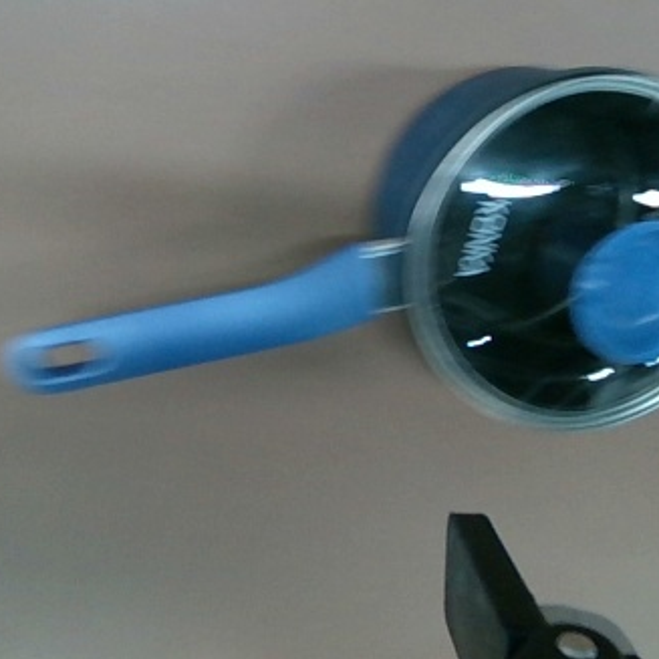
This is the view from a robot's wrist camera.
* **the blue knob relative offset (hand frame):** right 166 mm, then up 27 mm, then forward 160 mm
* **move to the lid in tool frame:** right 150 mm, then up 48 mm, then forward 179 mm
